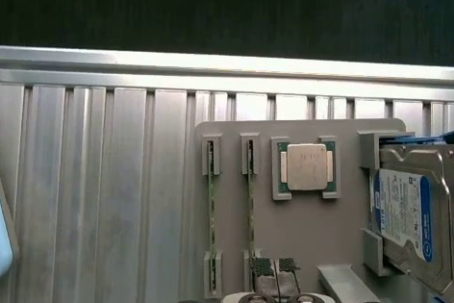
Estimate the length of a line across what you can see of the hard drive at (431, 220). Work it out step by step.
Actual span ≈ 10.1 cm
Endpoints: (428, 144), (435, 296)
Span in the image = sqrt((435 - 428)^2 + (296 - 144)^2) = 152 px
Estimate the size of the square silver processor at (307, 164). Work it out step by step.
Actual span ≈ 4.2 cm
Endpoints: (307, 144), (307, 189)
Span in the image = 189 - 144 = 45 px
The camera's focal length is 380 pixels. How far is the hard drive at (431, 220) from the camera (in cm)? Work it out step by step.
Distance from the camera = focal length * actual span / span in the image = 380 * 10.1 / 152 = 25.2 cm
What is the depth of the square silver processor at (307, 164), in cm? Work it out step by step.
Distance from the camera = focal length * actual span / span in the image = 380 * 4.2 / 45 = 35.5 cm
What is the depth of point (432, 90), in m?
0.389
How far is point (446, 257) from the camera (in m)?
0.235
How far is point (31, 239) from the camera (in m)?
0.361
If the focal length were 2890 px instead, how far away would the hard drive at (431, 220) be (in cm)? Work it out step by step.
Distance from the camera = focal length * actual span / span in the image = 2890 * 10.1 / 152 = 192.0 cm
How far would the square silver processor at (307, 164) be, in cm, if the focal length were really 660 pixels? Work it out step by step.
Distance from the camera = focal length * actual span / span in the image = 660 * 4.2 / 45 = 61.6 cm
